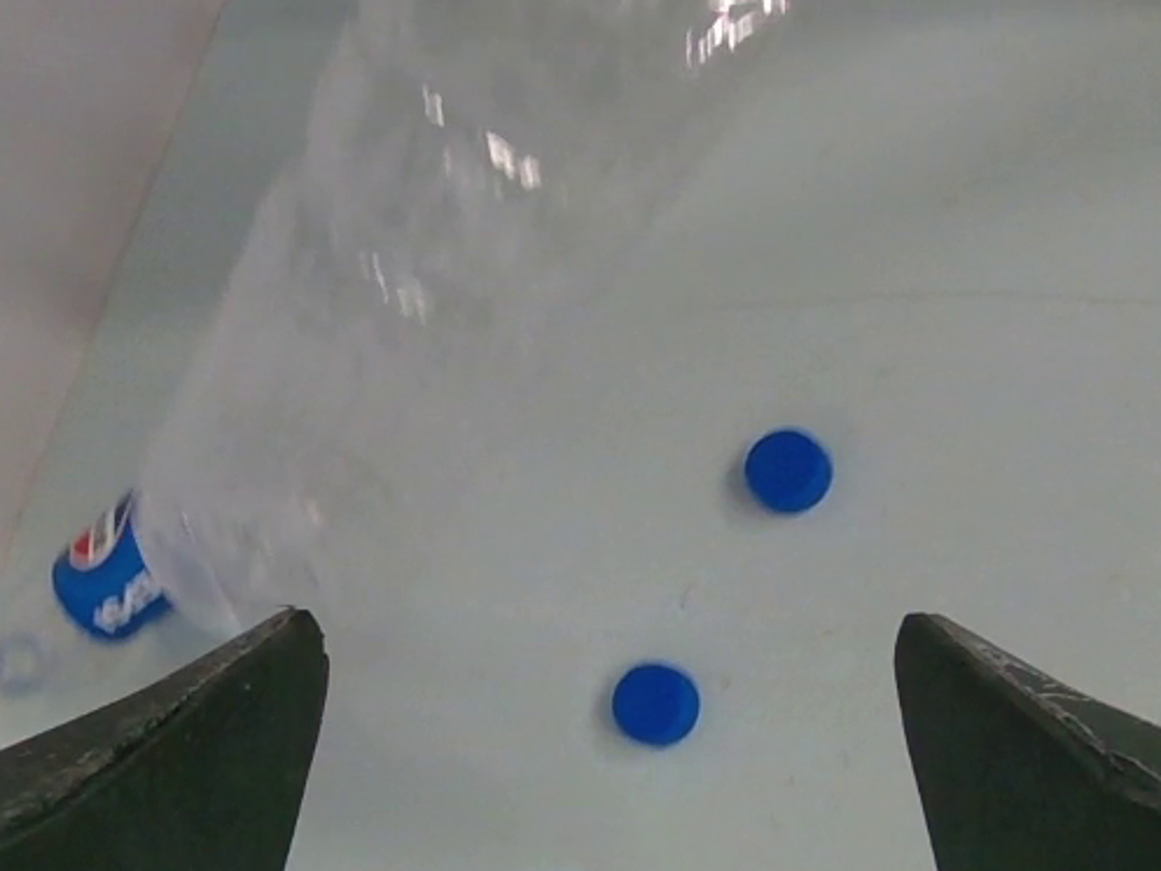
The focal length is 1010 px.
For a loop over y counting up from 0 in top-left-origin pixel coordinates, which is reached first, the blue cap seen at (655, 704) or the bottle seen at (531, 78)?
The bottle

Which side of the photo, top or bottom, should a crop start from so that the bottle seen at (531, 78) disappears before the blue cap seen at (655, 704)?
Top

